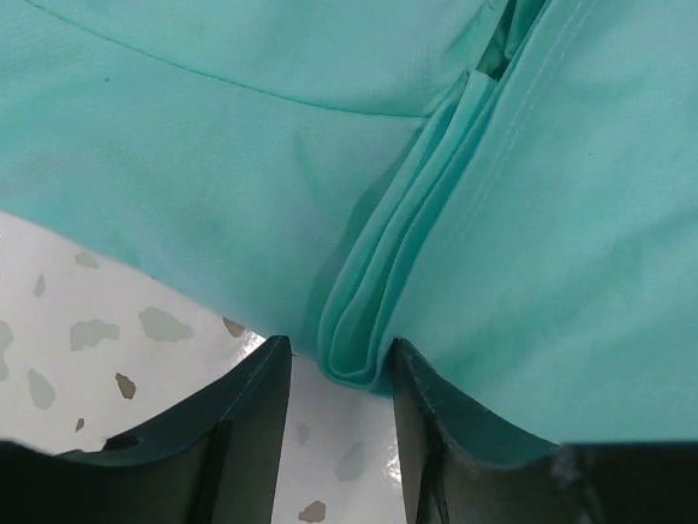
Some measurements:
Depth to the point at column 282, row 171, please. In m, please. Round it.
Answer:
0.15 metres
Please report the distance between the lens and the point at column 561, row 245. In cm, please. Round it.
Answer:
15 centimetres
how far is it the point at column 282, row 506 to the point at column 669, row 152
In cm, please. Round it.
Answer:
18 centimetres
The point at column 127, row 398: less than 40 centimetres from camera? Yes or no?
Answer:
yes
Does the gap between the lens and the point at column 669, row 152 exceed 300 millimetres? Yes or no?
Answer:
no
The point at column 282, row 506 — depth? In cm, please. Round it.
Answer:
18 centimetres
